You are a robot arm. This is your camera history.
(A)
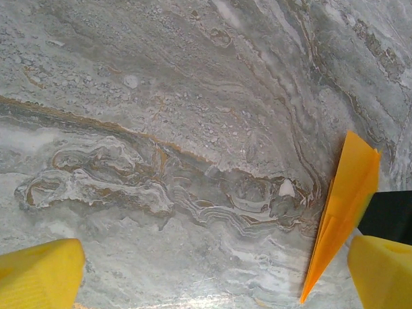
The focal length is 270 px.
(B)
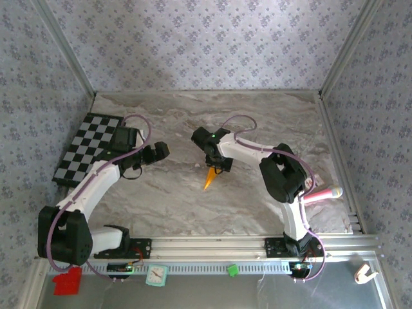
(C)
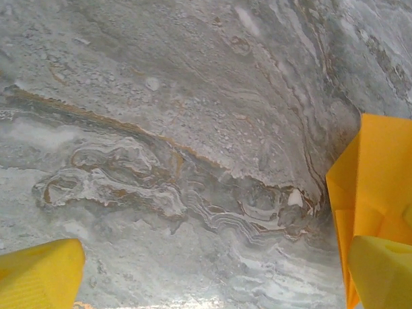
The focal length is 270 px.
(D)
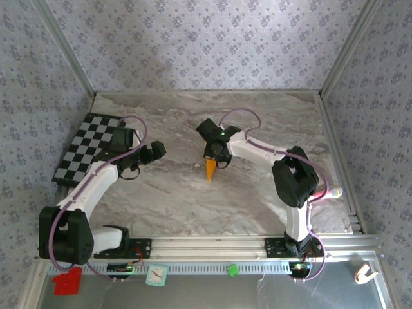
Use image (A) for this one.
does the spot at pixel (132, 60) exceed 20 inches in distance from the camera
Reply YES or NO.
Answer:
NO
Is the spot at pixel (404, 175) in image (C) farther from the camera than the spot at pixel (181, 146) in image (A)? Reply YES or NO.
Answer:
YES
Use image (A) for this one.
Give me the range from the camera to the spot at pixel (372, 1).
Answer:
around 13.7 inches
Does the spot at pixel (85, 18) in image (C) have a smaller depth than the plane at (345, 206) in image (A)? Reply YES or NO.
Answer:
YES
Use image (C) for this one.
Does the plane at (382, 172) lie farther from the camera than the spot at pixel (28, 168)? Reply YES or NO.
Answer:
YES
